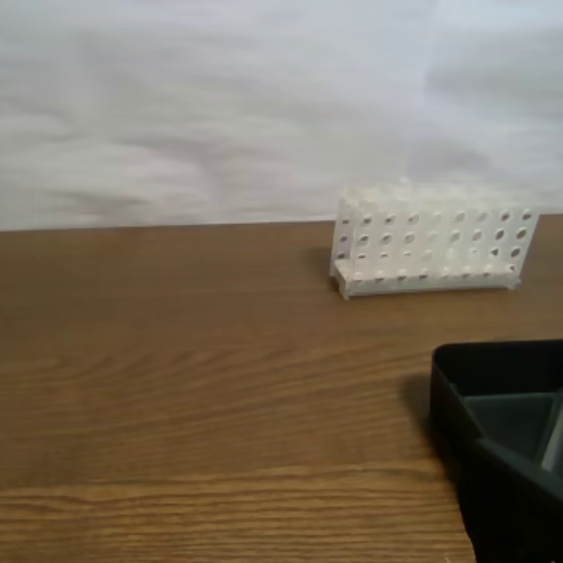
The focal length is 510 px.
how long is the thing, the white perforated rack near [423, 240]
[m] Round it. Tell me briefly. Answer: Estimated 0.18 m.
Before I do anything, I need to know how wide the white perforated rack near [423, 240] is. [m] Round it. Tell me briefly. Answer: The white perforated rack near [423, 240]: about 0.10 m.
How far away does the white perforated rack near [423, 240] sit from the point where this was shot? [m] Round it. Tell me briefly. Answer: The white perforated rack near [423, 240] sits about 0.46 m away.
